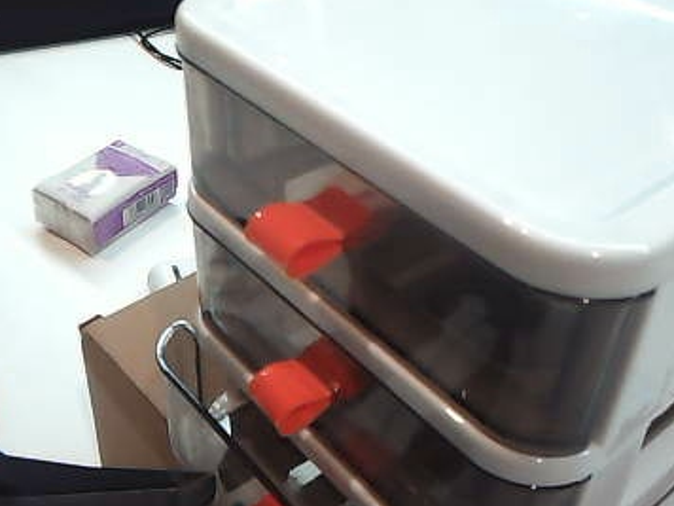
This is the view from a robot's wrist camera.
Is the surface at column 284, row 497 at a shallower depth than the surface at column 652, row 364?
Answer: Nope.
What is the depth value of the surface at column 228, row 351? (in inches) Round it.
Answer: 10 inches.
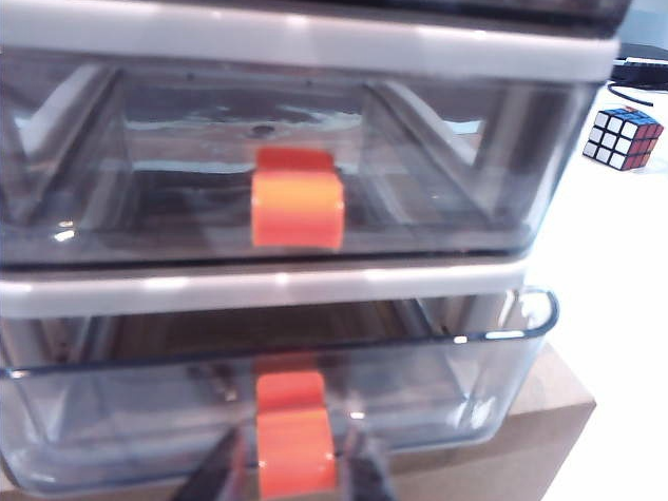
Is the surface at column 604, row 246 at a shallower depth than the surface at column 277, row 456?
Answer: Nope.
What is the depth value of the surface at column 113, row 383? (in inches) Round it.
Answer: 4 inches.
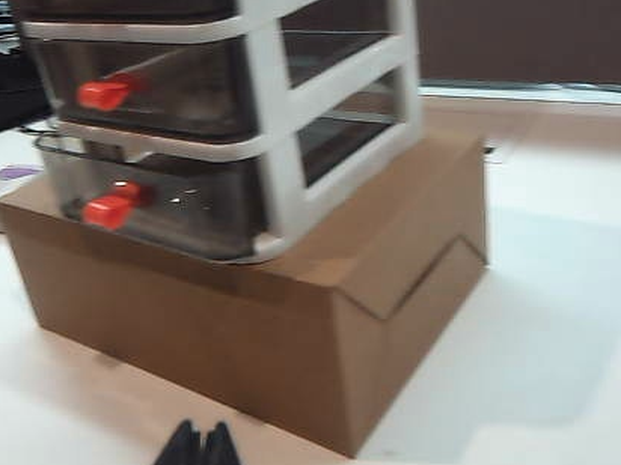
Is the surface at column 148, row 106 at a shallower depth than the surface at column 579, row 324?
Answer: Yep.
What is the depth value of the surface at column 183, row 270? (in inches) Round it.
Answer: 13 inches.
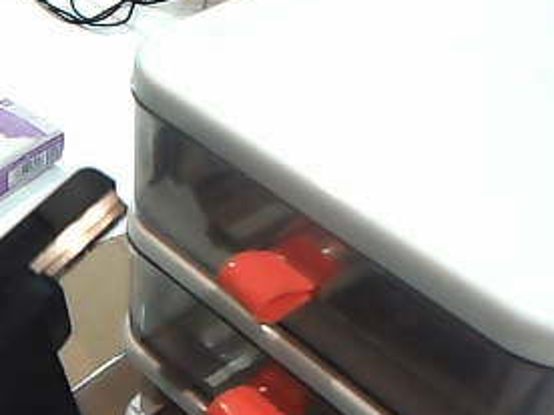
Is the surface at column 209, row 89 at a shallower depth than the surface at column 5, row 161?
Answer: Yep.
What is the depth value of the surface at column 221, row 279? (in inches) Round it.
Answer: 9 inches.
